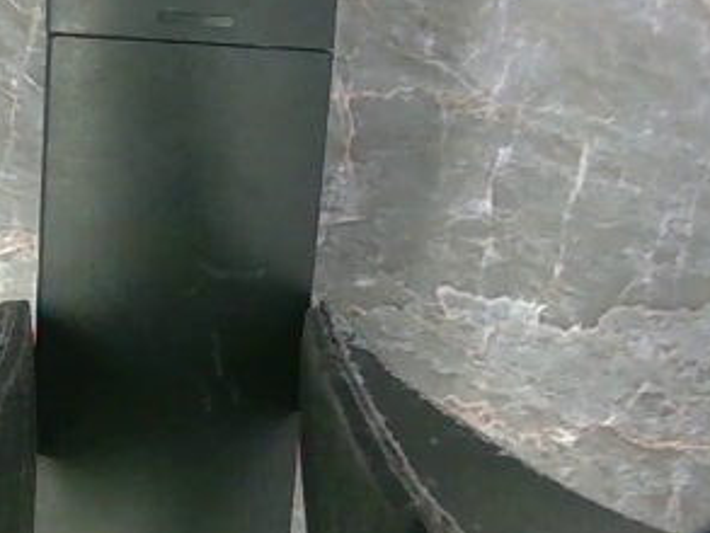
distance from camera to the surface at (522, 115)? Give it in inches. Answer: Around 8.2 in.
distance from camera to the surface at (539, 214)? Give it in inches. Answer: Around 8.2 in.
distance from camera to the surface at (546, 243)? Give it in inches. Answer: Around 8.2 in.
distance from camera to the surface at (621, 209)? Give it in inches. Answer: Around 8.3 in.
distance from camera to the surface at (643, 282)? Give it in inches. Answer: Around 8.3 in.
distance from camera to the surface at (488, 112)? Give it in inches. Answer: Around 8.2 in.
